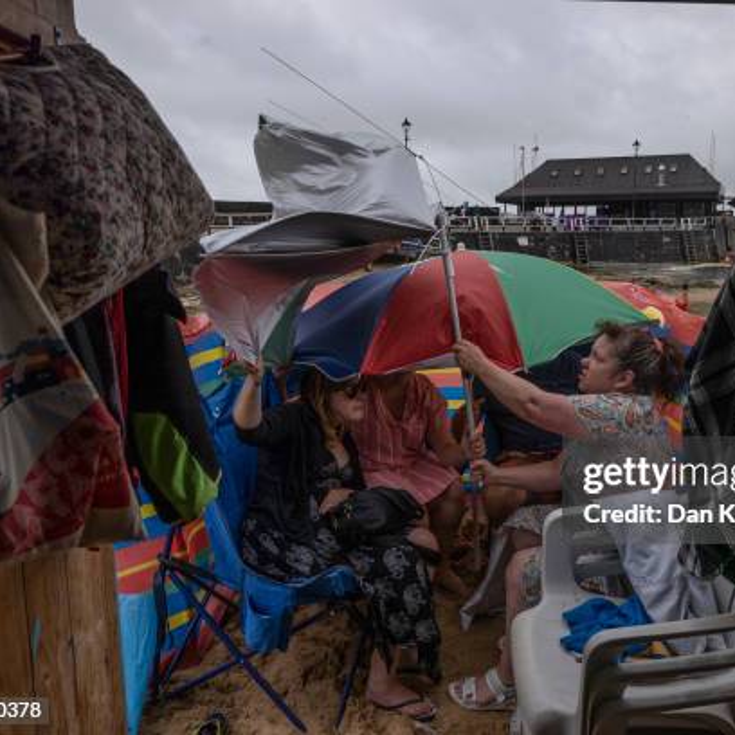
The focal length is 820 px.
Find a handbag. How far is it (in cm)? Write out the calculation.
Location: (373, 514)
Edges: (332, 525), (420, 505)
Size in pixels = √((420 − 332)² + (525 − 505)²) = 90 px
Actual size ≈ 29.5 cm
Depth = focal length × actual size ÷ size in pixels = 820 × 29.5 ÷ 90 = 268.8 cm
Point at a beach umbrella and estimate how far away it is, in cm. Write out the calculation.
Location: (485, 312)
Edges: (298, 334), (636, 308)
Size in pixels = √((636 − 298)² + (334 − 308)²) = 339 px
Actual size ≈ 118.7 cm
Depth = focal length × actual size ÷ size in pixels = 820 × 118.7 ÷ 339 = 287.1 cm
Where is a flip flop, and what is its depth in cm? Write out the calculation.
Location: (408, 703)
Edges: (368, 699), (435, 712)
Size in pixels = √((435 − 368)² + (712 − 699)²) = 68 px
Actual size ≈ 21.7 cm
Depth = focal length × actual size ÷ size in pixels = 820 × 21.7 ÷ 68 = 261.7 cm
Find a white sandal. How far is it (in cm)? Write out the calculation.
Location: (471, 694)
Edges: (449, 690), (516, 696)
Size in pixels = √((516 − 449)² + (696 − 690)²) = 67 px
Actual size ≈ 21.6 cm
Depth = focal length × actual size ÷ size in pixels = 820 × 21.6 ÷ 67 = 264.4 cm
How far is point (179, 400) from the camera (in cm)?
146.6
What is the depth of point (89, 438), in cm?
104.5
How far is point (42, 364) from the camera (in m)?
1.001
